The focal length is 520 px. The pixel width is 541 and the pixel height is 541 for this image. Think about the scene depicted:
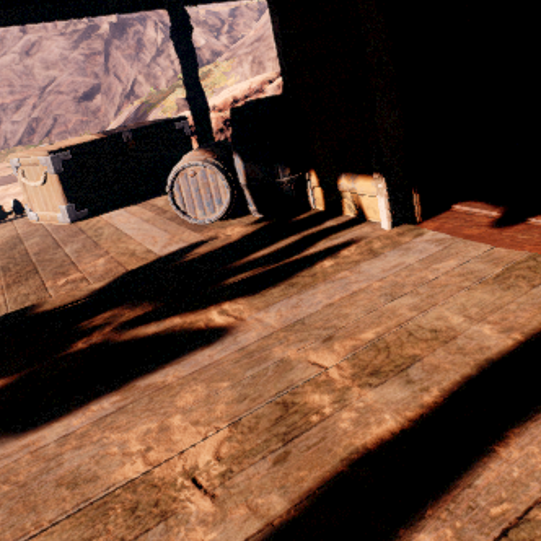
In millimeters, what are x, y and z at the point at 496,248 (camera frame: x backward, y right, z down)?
(-3074, 1369, -141)

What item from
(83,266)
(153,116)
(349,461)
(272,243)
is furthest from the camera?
(153,116)

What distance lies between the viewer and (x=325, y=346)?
2498mm

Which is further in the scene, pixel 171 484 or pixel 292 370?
pixel 292 370

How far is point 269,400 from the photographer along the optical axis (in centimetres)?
220

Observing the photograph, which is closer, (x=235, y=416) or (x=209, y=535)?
(x=209, y=535)

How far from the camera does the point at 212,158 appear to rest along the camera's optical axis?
470 cm

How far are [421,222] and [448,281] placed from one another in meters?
1.05

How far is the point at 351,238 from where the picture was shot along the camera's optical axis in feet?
12.1

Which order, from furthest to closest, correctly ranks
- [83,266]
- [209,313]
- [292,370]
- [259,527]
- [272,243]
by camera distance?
[83,266] → [272,243] → [209,313] → [292,370] → [259,527]

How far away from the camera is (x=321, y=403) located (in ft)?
6.92

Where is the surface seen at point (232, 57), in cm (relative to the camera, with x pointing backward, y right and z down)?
(-2311, -175, -987)

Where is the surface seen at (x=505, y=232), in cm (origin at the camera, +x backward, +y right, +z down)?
(-327, 153, -26)

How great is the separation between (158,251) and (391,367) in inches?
106

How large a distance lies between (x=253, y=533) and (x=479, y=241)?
229 centimetres

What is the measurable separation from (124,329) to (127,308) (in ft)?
1.05

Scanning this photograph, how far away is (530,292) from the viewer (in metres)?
2.49

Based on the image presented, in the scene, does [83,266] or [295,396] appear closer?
[295,396]

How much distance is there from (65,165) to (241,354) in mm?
4306

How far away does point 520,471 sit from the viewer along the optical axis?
62.9 inches

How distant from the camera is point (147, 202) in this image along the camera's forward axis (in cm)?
637

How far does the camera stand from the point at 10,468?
2.23 m

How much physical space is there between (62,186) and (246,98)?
7071mm
